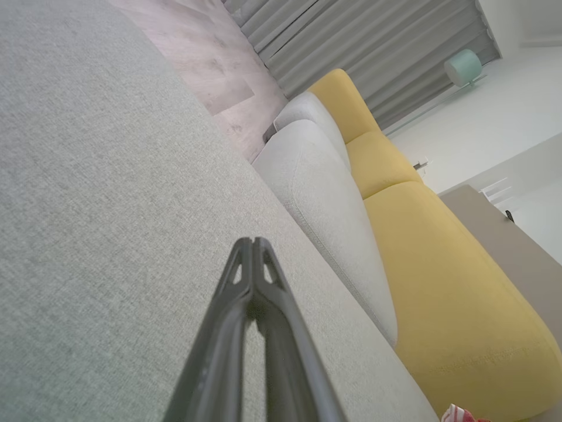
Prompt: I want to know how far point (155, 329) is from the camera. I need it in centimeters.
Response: Around 14.5 cm

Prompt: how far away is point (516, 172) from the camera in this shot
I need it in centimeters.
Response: Around 177.2 cm

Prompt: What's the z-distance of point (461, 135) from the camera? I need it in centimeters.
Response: Around 233.1 cm

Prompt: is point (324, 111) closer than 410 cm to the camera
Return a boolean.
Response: True

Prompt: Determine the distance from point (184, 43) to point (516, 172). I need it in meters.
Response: Around 2.023 m

